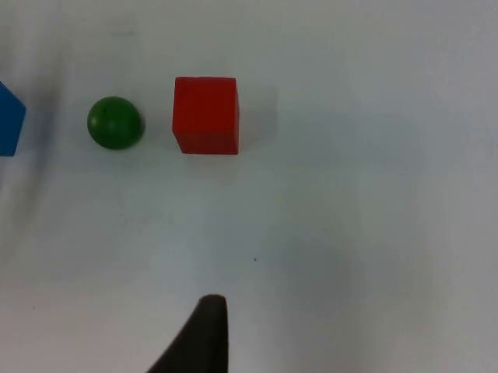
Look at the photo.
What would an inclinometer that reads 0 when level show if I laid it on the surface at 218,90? Approximately 5°
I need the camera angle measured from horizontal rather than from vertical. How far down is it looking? Approximately 70°
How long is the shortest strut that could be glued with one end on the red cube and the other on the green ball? Approximately 3 centimetres
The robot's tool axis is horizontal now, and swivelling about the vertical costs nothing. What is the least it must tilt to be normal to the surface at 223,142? Approximately 6°
